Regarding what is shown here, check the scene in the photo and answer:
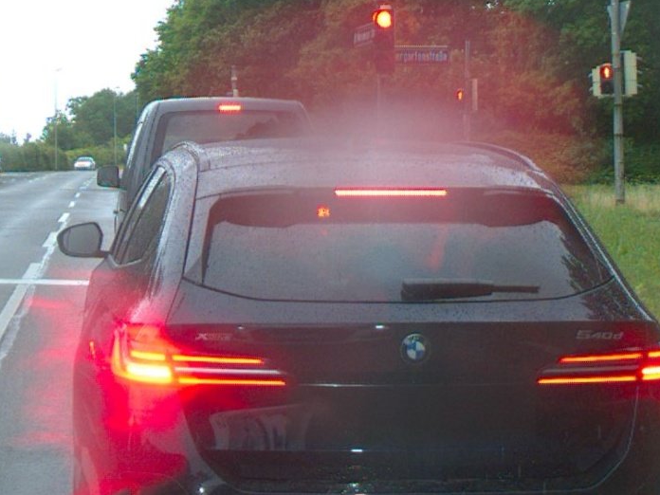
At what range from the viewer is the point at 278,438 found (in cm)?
420

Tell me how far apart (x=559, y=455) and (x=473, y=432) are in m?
0.25

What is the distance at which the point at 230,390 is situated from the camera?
417cm

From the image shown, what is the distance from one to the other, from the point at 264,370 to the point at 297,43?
65159 millimetres

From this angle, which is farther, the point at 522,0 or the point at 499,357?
the point at 522,0

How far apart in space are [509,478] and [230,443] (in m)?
0.75

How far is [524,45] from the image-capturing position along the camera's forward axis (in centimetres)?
5495

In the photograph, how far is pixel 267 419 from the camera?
4.20 metres

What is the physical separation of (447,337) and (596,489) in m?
0.59

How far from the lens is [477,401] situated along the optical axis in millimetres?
4259

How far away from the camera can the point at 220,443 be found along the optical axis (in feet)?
13.8

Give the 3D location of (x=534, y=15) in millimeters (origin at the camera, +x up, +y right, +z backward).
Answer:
(7153, 6581, -49932)

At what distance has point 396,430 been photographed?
4.22 m

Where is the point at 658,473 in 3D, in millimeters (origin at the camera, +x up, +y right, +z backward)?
(-577, 880, -4297)

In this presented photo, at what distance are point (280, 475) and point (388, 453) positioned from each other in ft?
0.98

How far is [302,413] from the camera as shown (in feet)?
13.8

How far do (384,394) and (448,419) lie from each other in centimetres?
20

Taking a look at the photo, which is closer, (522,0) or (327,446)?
(327,446)

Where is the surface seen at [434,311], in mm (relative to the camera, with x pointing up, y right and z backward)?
(-163, 281, -4206)

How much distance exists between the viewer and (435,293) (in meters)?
4.24

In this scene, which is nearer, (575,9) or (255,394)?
(255,394)
